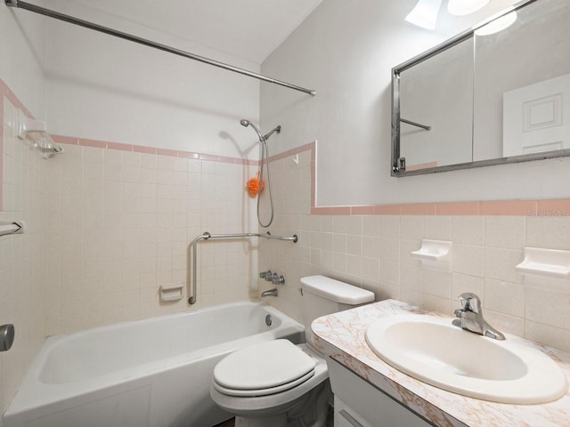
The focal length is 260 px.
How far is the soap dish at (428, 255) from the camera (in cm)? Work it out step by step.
Endpoints: (410, 254), (451, 254)
Actual span ≈ 15.8 cm
Span in pixels = 451 − 410 = 41 px
Distance from the camera = focal length × actual span ÷ span in pixels = 260 × 15.8 ÷ 41 = 100.2 cm
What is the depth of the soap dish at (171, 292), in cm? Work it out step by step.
Endpoints: (159, 293), (183, 293)
Actual span ≈ 19.1 cm
Span in pixels = 183 − 159 = 24 px
Distance from the camera = focal length × actual span ÷ span in pixels = 260 × 19.1 ÷ 24 = 206.9 cm
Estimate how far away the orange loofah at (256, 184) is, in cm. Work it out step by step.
Endpoints: (259, 171), (252, 197)
Actual span ≈ 24.5 cm
Span in pixels = √((259 − 252)² + (197 − 171)²) = 27 px
Distance from the camera = focal length × actual span ÷ span in pixels = 260 × 24.5 ÷ 27 = 235.9 cm
